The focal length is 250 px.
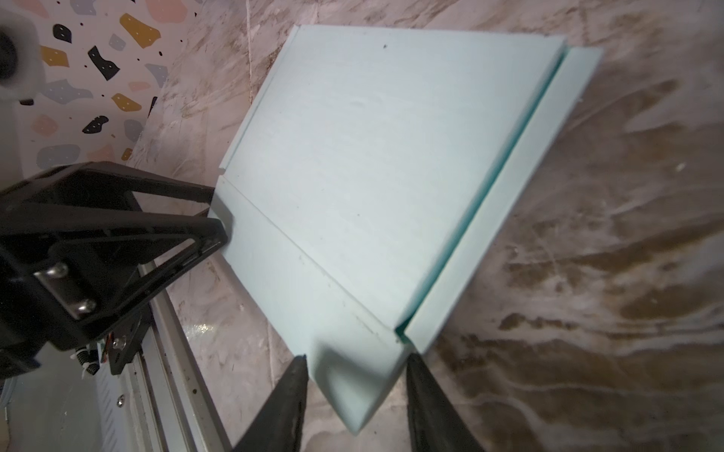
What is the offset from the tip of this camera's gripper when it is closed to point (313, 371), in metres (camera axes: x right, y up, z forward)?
(-0.016, -0.005, 0.007)

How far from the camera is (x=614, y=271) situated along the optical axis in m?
0.089

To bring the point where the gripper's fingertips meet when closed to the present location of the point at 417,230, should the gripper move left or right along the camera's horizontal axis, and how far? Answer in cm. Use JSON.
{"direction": "right", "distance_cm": 2.1}

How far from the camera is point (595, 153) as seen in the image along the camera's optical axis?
0.100 metres

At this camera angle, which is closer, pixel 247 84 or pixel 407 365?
pixel 407 365

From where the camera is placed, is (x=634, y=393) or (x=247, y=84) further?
(x=247, y=84)

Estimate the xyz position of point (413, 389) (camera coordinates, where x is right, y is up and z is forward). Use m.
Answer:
(0.018, -0.050, 0.081)

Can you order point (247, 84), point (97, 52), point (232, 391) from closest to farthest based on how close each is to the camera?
point (232, 391)
point (247, 84)
point (97, 52)

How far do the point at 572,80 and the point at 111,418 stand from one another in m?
0.414

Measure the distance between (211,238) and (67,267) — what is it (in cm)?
5.8

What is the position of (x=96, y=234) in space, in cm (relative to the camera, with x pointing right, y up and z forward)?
(-11.9, -0.5, 11.6)

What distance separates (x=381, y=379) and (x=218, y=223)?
0.115m

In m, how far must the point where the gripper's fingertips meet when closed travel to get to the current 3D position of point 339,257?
0.039

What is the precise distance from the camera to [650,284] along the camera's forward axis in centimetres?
8.3

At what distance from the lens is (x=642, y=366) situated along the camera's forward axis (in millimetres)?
80

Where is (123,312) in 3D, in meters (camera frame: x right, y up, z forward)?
(-0.121, -0.043, 0.131)

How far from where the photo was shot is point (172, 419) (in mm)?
204

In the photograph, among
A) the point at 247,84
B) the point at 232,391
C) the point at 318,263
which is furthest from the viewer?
the point at 247,84

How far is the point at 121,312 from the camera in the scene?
5.16 inches

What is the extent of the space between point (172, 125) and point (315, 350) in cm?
42.0

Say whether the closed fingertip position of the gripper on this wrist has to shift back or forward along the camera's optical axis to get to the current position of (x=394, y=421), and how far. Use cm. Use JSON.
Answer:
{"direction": "forward", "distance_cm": 2.1}

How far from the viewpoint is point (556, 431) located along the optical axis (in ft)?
0.285

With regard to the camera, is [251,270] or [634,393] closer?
[634,393]

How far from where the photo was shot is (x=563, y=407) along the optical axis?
87 mm

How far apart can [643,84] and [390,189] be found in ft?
0.341

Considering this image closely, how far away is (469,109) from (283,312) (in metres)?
0.106

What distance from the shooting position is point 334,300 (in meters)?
0.098
